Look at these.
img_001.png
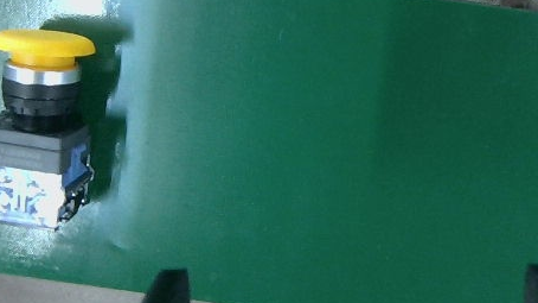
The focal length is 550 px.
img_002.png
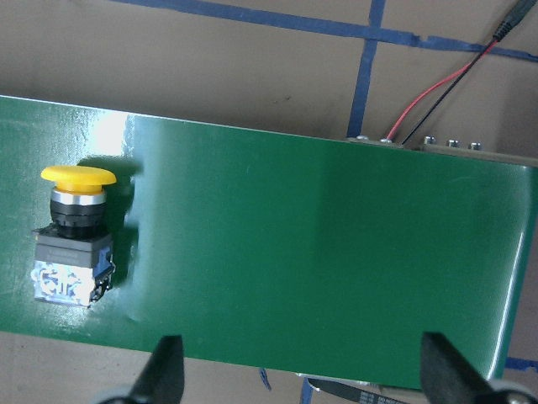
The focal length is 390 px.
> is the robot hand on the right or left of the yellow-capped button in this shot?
right
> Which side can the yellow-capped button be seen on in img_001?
left
